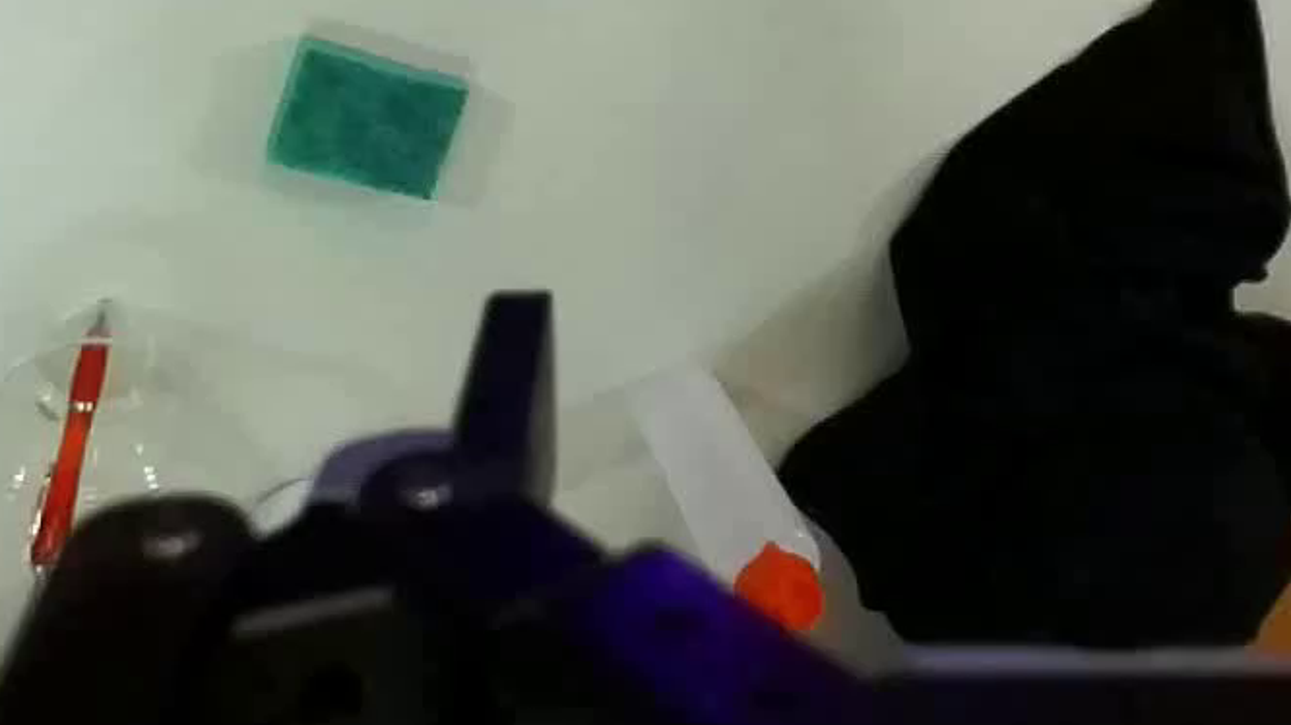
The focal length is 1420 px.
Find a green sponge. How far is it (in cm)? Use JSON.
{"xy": [367, 117], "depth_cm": 67.5}
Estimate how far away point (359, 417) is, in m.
0.759
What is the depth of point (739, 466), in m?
0.725
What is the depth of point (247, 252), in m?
0.699
